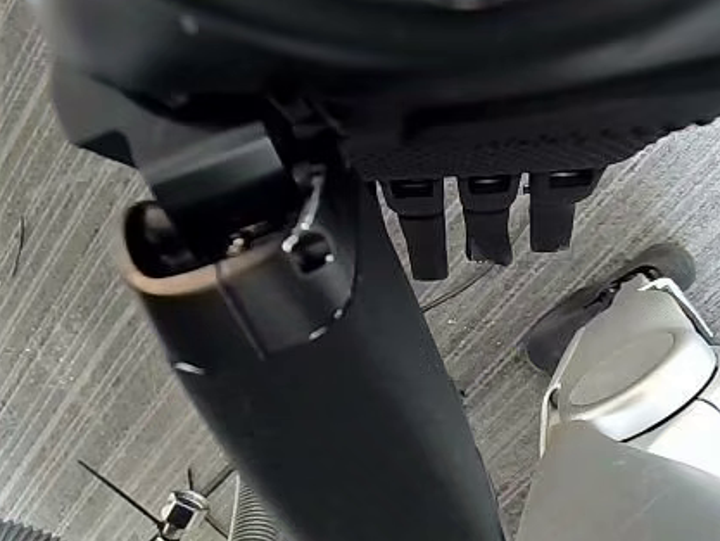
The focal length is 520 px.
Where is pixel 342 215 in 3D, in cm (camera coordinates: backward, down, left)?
(-7.2, -0.7, 0.2)

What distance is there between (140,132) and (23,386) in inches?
41.58

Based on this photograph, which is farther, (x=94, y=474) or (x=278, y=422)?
(x=94, y=474)

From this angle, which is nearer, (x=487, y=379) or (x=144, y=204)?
(x=144, y=204)

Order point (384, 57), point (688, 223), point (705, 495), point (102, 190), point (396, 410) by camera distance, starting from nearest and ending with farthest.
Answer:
point (384, 57), point (396, 410), point (705, 495), point (688, 223), point (102, 190)

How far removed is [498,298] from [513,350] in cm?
6.6

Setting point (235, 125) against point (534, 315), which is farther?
point (534, 315)

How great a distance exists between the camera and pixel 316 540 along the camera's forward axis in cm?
8.2

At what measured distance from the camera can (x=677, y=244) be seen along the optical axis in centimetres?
54.0

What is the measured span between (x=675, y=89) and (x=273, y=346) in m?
0.06

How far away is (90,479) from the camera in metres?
0.90

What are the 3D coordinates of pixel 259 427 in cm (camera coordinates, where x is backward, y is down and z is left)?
(-7.3, 2.2, 1.4)

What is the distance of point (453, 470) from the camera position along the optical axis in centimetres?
8.7

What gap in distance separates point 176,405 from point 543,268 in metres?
0.58

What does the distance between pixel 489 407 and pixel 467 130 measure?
61.0 cm

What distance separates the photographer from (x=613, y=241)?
563 millimetres

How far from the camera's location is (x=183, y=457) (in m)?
0.82

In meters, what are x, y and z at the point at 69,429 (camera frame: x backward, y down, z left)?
(-0.909, 0.268, 0.481)

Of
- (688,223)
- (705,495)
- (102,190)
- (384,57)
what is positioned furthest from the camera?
(102,190)

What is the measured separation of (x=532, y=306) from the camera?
600 millimetres

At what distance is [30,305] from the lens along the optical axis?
36.09 inches

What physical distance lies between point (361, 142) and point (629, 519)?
201 mm

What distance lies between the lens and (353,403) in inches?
2.95
